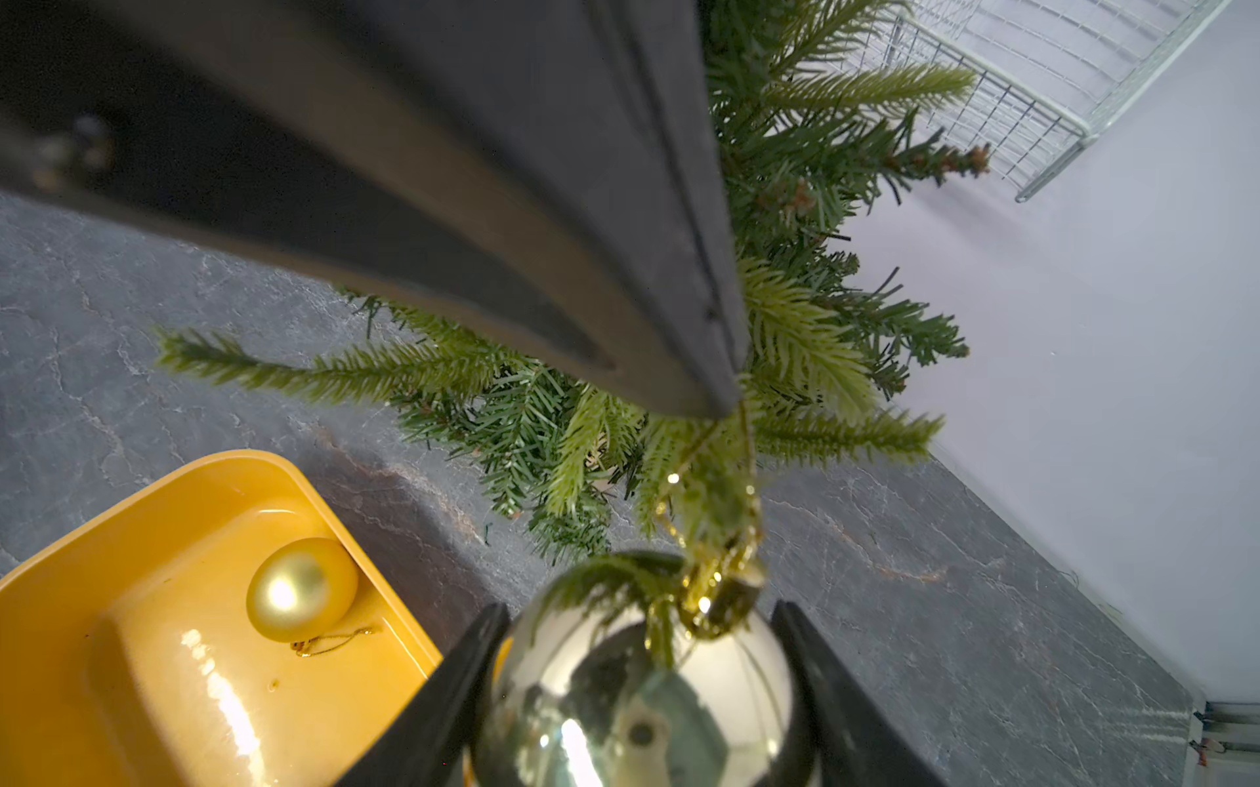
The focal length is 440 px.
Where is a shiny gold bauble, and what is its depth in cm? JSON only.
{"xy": [304, 585], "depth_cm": 27.1}
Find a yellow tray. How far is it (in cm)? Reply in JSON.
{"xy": [146, 690], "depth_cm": 27.0}
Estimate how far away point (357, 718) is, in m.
0.281
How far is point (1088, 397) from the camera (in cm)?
36.0
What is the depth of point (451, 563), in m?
0.339
